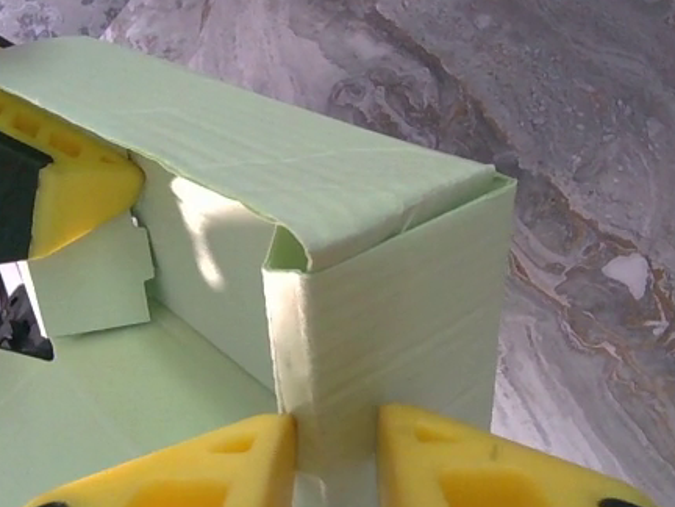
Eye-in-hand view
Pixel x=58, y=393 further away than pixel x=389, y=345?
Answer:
yep
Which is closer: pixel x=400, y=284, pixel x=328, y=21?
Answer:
pixel x=400, y=284
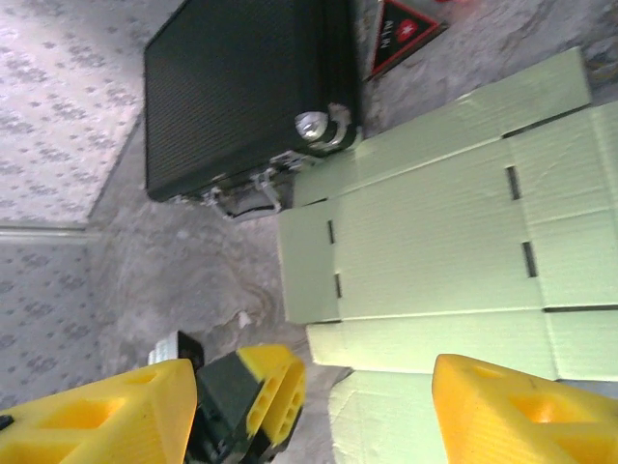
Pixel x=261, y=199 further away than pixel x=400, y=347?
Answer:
yep
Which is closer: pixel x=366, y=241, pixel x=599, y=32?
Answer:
pixel x=599, y=32
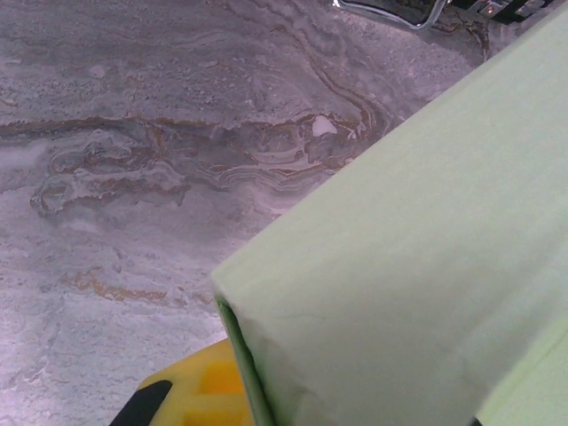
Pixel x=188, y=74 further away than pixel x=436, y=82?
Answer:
nope
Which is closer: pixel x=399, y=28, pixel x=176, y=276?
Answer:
pixel x=176, y=276
